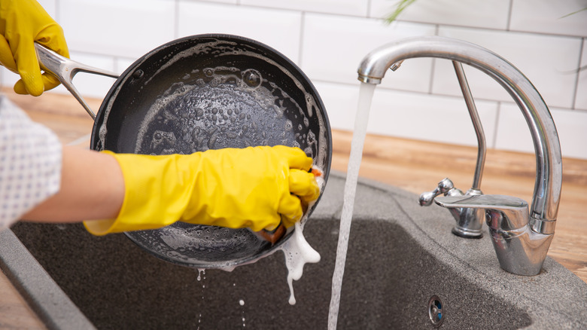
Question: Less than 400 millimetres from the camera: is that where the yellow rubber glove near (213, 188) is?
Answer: No.

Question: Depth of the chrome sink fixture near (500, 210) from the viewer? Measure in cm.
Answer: Approx. 81.7 centimetres.

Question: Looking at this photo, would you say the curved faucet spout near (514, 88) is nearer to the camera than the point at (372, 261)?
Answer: Yes.

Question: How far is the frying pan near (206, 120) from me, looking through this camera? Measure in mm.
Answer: Approx. 878 millimetres.

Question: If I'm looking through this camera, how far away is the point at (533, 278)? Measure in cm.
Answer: Approx. 83.4 centimetres.

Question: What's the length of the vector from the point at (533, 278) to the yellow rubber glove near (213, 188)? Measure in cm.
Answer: Approx. 37.7 centimetres.

